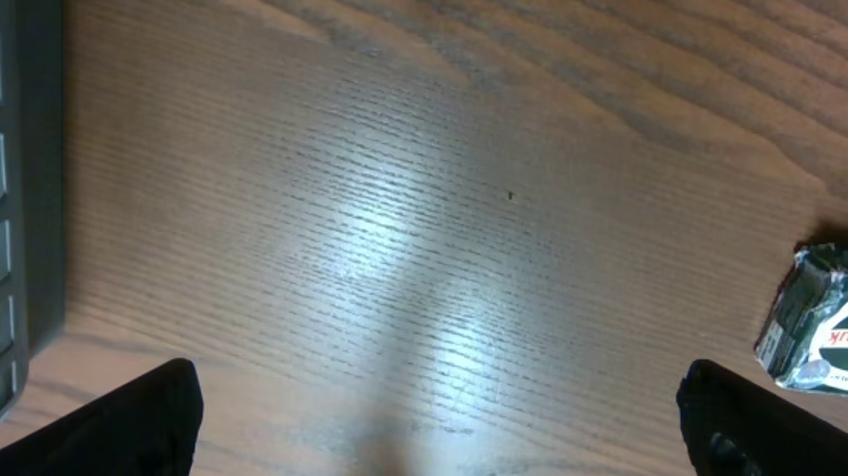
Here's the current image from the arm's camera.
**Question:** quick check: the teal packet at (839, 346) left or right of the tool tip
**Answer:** right

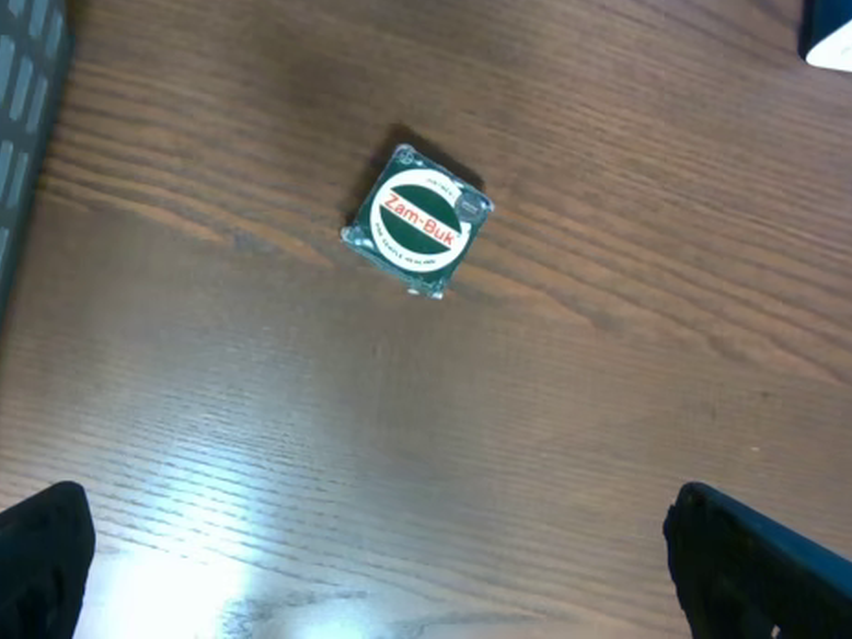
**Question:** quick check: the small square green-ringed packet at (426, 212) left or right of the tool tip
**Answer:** right

